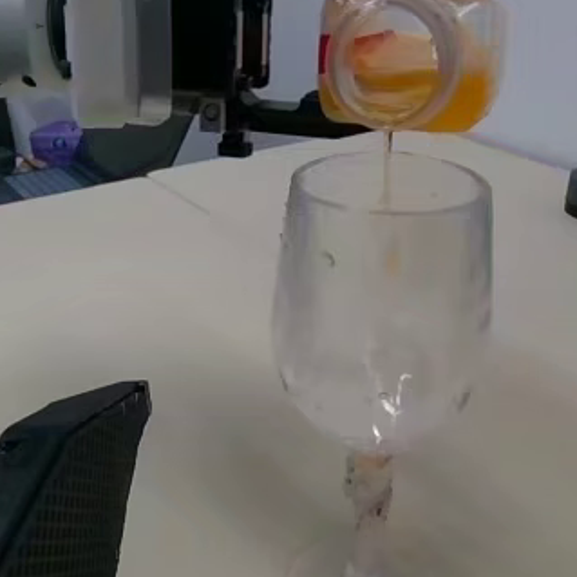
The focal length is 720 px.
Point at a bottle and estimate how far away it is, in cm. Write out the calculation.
Position in the image: (407, 53)
Endpoints: (319, 57), (501, 57)
Span in pixels = 501 - 319 = 182 px
True span ≈ 5.9 cm
Distance = focal length * true span / span in pixels = 720 * 5.9 / 182 = 23.3 cm
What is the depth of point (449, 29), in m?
0.213
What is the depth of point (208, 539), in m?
0.313
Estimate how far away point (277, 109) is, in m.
0.265
